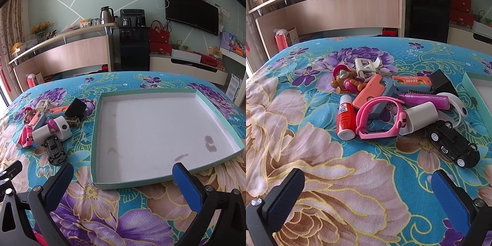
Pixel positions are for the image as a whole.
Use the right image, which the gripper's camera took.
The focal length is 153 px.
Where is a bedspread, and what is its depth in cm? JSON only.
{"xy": [270, 123], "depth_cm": 21.9}
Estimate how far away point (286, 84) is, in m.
0.29
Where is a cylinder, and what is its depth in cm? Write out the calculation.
Position in the image: (421, 118)
Opposite edges: (413, 106), (420, 128)
Apparent size = √((420 − 413)² + (128 − 106)²) = 23 px
Physical size ≈ 2.7 cm
Depth = focal length × physical size ÷ apparent size = 153 × 2.7 ÷ 23 = 18.0 cm
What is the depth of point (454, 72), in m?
0.30
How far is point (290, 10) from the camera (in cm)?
112.9
